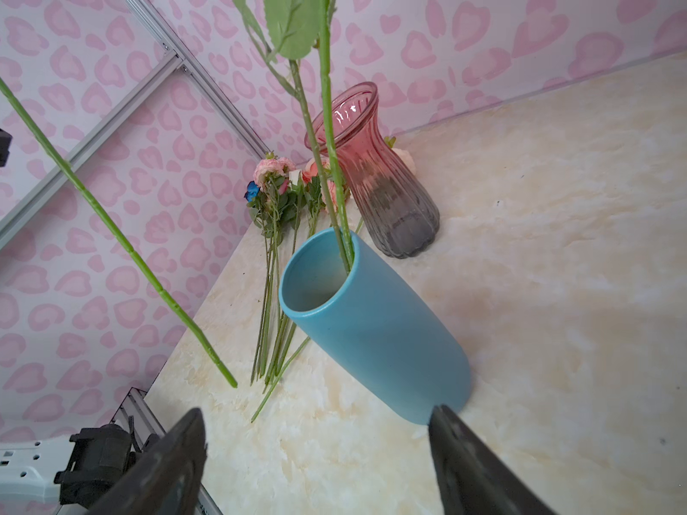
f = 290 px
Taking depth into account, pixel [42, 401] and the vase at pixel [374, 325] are 80.2 centimetres apart.
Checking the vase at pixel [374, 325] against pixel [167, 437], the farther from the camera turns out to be the vase at pixel [374, 325].
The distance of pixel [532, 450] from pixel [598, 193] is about 27.3 centimetres.
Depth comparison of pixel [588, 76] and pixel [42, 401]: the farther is pixel [42, 401].
